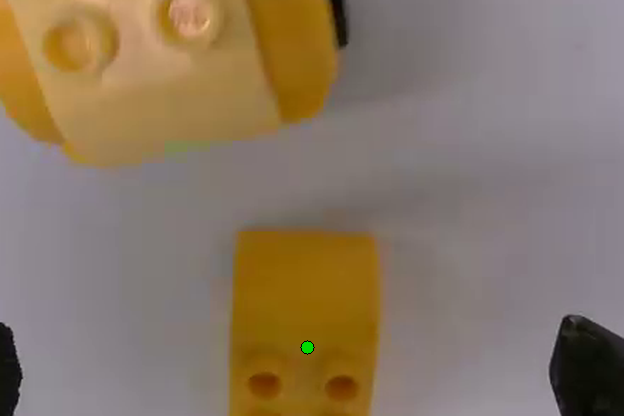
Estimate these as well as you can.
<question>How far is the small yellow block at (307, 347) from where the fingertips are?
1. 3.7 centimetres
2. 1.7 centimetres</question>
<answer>2.</answer>
